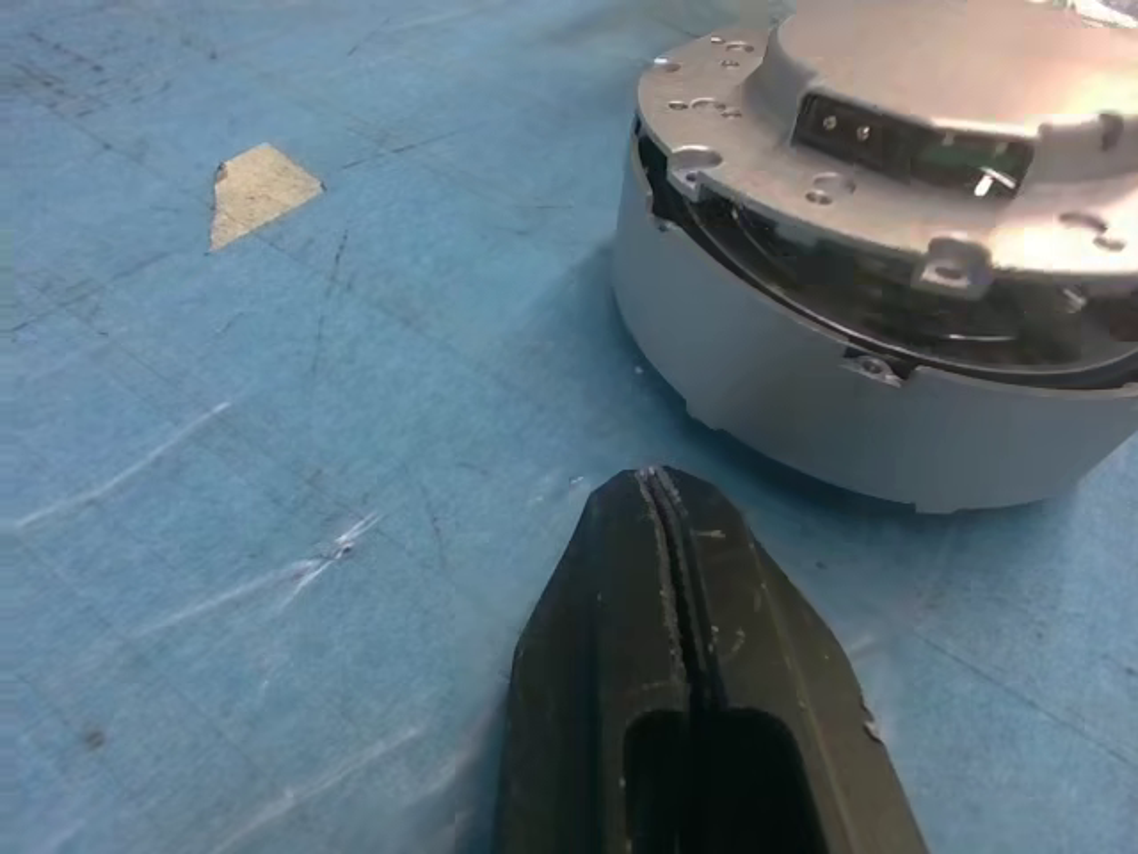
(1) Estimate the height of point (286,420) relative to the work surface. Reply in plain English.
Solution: Its height is 0 millimeters.
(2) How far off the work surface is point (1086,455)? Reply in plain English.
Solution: Its height is 21 millimeters.
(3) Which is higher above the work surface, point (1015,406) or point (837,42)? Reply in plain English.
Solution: Point (837,42) is higher.
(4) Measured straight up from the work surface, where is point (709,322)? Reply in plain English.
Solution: Its height is 24 millimeters.
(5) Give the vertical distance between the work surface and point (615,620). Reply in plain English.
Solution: Its height is 28 millimeters.
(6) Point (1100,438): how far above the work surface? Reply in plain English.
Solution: Its height is 24 millimeters.
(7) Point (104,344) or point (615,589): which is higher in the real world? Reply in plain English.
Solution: Point (615,589) is higher.
